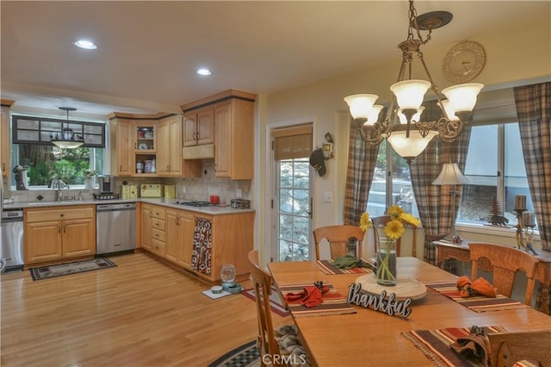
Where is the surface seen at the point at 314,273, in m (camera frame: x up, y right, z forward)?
(-0.56, 0.25, 2.04)

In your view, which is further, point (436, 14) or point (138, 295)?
point (138, 295)

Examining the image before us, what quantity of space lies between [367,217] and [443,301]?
543mm

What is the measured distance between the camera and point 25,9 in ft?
6.75

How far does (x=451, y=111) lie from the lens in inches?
66.7

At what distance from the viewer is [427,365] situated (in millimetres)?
1073

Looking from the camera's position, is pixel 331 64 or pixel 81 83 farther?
pixel 81 83

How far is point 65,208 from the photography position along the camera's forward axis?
4.88 m

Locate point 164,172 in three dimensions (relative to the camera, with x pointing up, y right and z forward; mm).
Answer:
(185, -1914, 5594)

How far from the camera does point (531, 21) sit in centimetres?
216

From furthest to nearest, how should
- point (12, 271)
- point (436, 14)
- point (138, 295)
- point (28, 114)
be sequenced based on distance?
point (28, 114), point (12, 271), point (138, 295), point (436, 14)

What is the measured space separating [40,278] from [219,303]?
253 centimetres

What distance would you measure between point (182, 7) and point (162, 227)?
364cm

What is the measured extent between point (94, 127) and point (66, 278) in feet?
9.41

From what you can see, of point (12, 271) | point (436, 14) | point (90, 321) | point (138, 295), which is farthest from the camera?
point (12, 271)

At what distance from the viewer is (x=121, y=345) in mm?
2596

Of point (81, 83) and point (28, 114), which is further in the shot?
point (28, 114)

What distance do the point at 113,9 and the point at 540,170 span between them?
131 inches

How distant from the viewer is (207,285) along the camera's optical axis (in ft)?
13.1

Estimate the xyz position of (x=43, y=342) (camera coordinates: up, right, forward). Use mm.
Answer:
(-1279, -1868, 2623)

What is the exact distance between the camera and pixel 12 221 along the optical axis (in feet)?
14.6

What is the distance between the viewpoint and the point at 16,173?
509 cm

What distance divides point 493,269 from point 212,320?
2329 millimetres
